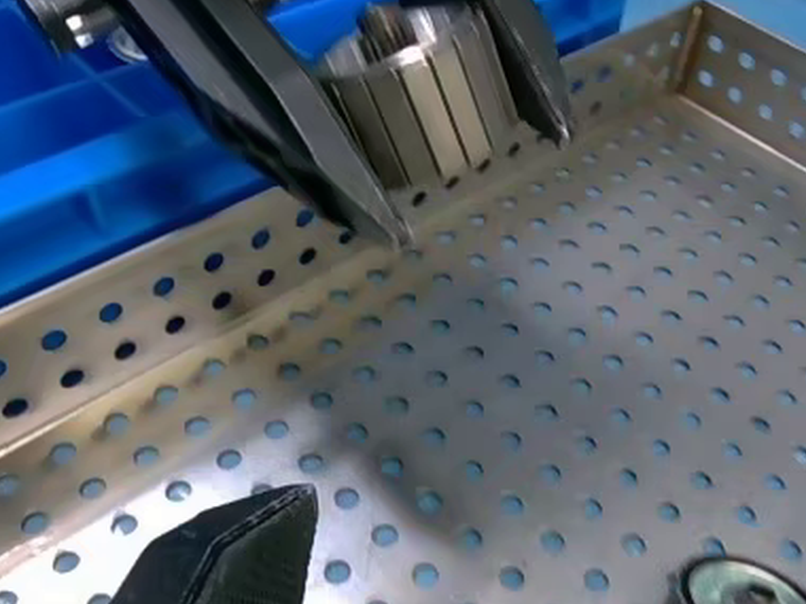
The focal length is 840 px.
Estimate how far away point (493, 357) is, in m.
0.254
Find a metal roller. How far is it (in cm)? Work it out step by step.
Pixel: (416, 83)
Endpoints: (381, 6), (464, 173)
Apparent span = √((464 − 381)² + (173 − 6)²) = 186 px
Physical span ≈ 3.4 cm
Depth = focal length × physical span ÷ apparent span = 840 × 3.4 ÷ 186 = 15.4 cm
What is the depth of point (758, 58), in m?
0.331
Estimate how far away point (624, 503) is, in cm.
22.8
